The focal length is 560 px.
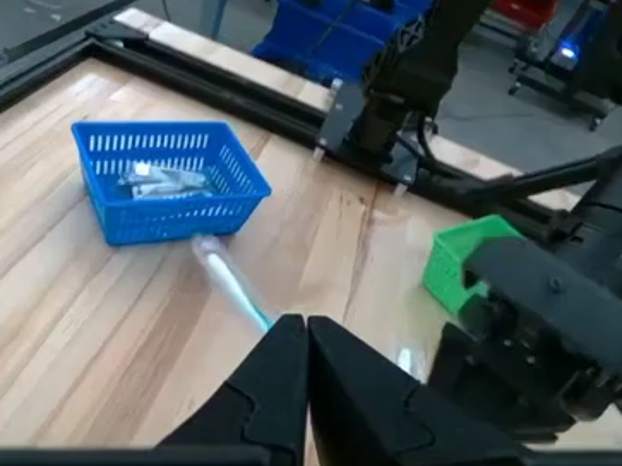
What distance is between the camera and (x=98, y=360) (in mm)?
371

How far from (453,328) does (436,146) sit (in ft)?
1.979

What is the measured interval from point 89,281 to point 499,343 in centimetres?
31.4

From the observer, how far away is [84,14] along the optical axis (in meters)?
2.643

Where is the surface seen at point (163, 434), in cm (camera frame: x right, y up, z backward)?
(-9.6, -13.1, -34.9)

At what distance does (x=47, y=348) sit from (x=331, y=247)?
287 millimetres

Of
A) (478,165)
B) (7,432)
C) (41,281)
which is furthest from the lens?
(478,165)

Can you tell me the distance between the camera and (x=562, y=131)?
11.715 ft

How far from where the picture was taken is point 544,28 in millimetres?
3946

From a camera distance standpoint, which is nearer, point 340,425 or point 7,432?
point 340,425

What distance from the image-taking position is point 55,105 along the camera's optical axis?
1.882 ft

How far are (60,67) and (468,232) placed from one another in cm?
48.4

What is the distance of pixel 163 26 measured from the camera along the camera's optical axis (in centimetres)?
80.1

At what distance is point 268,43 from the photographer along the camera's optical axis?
8.366 feet

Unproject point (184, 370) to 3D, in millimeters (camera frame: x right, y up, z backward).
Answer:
(-92, -99, -390)

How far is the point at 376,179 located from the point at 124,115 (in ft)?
1.000

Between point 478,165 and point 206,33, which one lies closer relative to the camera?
point 478,165

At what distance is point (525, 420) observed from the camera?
0.754 ft

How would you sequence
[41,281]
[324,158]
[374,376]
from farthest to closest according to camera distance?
[324,158]
[41,281]
[374,376]

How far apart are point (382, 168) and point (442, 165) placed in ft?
0.337

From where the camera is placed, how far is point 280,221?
1.838 ft

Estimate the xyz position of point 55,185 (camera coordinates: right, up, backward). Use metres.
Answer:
(-0.232, 0.043, -0.483)

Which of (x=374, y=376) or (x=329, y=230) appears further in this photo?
(x=329, y=230)
